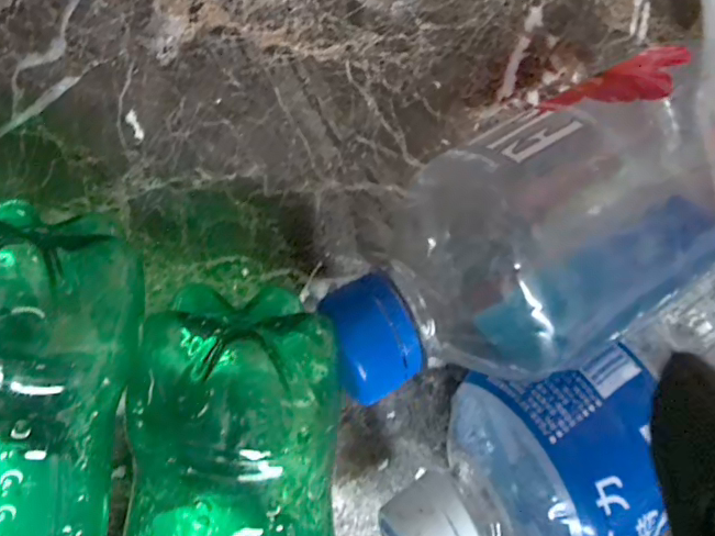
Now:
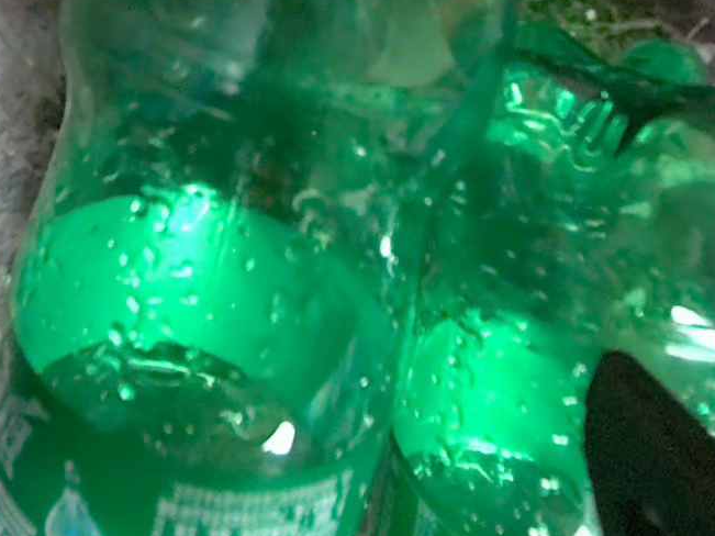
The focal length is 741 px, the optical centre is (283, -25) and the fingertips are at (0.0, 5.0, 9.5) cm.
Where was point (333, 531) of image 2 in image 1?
out of view
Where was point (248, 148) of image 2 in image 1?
out of view
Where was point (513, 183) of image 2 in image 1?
[161, 392]
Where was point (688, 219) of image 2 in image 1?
[238, 398]
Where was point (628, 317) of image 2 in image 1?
[215, 462]
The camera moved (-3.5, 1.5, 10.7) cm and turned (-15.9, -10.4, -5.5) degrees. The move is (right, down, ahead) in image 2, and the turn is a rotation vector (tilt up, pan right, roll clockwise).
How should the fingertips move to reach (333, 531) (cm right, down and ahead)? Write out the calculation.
Match in image 1: out of view, so can't triangulate
Depth by eye ≈ 9.8 cm
Right of the camera ≈ 0.7 cm
Down from the camera ≈ 6.9 cm
Offset = (right, down, depth) - fingertips = (0.7, 6.9, 9.8) - (0.0, 5.0, 9.5) = (0.7, 1.9, 0.3) cm
Would the fingertips close on that exact spot? maybe
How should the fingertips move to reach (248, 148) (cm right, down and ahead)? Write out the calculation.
Match in image 1: out of view, so can't triangulate
Depth by eye ≈ 8.7 cm
Right of the camera = (x - centre x) * depth / focal length = (248 - 283) * 8.7 / 741 = -0.4 cm
Down from the camera = (y - centre y) * depth / focal length = (148 - (-25)) * 8.7 / 741 = 2.0 cm
Offset = (right, down, depth) - fingertips = (-0.4, 2.0, 8.7) - (0.0, 5.0, 9.5) = (-0.4, -3.0, -0.8) cm
Would the fingertips close on that exact spot? no
